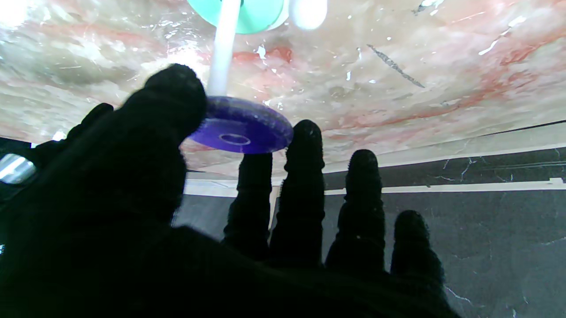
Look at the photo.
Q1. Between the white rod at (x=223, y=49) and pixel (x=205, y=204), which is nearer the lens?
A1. The white rod at (x=223, y=49).

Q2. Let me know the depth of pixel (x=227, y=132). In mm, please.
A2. 115 millimeters.

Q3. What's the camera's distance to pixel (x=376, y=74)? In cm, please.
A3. 26.1 centimeters.

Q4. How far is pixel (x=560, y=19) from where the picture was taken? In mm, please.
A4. 180 millimeters.

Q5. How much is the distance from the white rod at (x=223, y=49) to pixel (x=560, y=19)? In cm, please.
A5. 25.8 centimeters.

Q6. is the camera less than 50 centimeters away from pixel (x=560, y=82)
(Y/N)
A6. Y.

